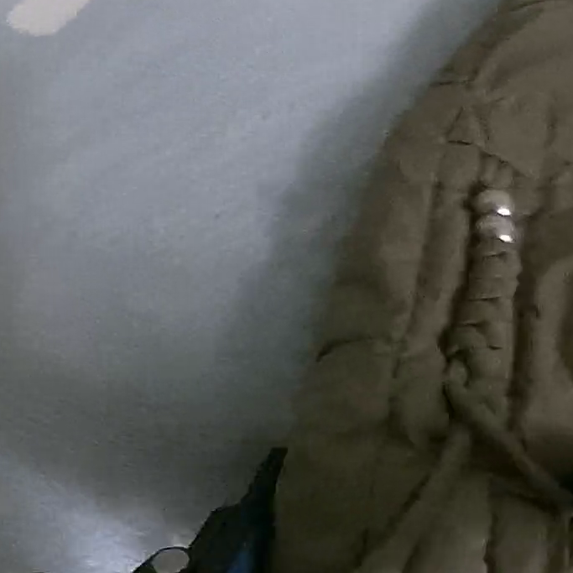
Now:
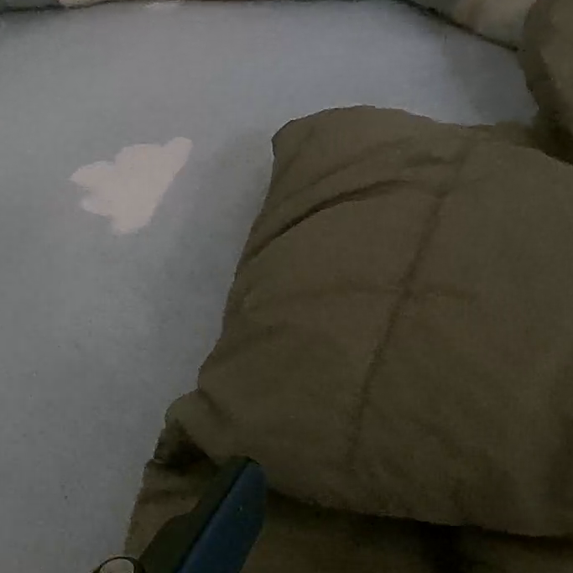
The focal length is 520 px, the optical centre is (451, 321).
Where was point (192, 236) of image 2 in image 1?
out of view
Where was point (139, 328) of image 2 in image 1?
out of view
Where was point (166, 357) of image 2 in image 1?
out of view
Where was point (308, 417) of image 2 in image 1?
out of view
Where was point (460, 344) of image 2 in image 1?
out of view
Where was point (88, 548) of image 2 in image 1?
out of view
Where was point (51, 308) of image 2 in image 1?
out of view
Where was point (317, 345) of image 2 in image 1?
out of view
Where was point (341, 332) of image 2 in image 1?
out of view
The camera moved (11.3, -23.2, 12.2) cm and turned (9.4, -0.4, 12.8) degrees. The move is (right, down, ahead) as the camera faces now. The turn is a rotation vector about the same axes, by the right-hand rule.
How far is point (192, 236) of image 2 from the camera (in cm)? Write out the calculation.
Same point in image 1: out of view, so can't triangulate
Depth by eye ≈ 24.6 cm
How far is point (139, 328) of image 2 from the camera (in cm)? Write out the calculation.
Same point in image 1: out of view, so can't triangulate
Depth by eye ≈ 20.8 cm
